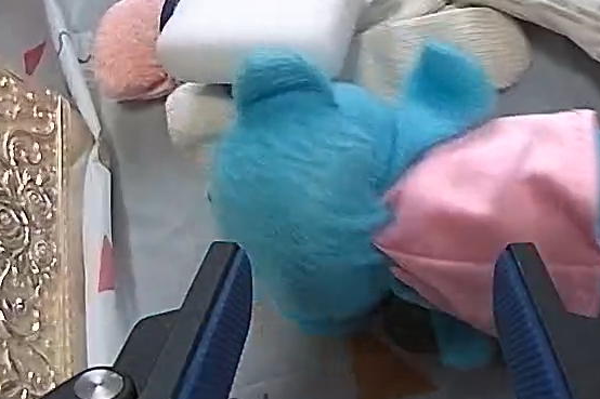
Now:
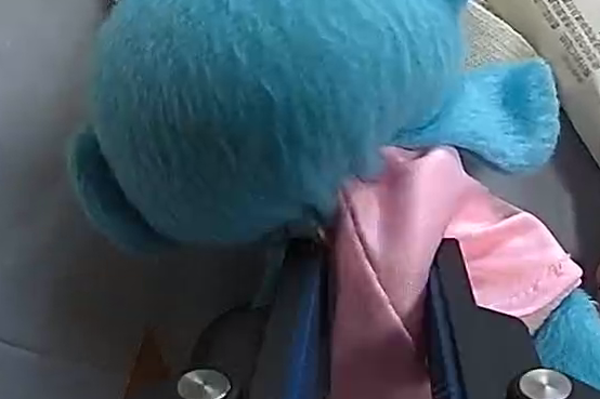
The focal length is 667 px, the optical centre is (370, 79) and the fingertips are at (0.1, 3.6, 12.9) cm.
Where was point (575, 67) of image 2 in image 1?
out of view
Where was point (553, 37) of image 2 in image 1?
out of view
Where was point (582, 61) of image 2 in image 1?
out of view
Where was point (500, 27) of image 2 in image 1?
[453, 5]
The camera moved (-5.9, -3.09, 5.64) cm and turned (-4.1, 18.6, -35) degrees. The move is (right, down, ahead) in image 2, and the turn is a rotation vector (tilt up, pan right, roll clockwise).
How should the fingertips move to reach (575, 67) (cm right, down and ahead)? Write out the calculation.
In image 1: out of view, so can't triangulate
Estimated depth ~ 16.3 cm
Right of the camera ~ 5.2 cm
Down from the camera ~ -0.3 cm
Offset = (right, down, depth) - fingertips = (5.2, -0.3, 16.3) - (0.1, 3.6, 12.9) = (5.1, -3.9, 3.4) cm
Is that point where the fingertips would close? no
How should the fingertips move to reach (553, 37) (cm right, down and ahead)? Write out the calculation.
In image 1: out of view, so can't triangulate
Estimated depth ~ 16.9 cm
Right of the camera ~ 4.8 cm
Down from the camera ~ -1.1 cm
Offset = (right, down, depth) - fingertips = (4.8, -1.1, 16.9) - (0.1, 3.6, 12.9) = (4.7, -4.7, 4.0) cm
Is that point where the fingertips would close? no
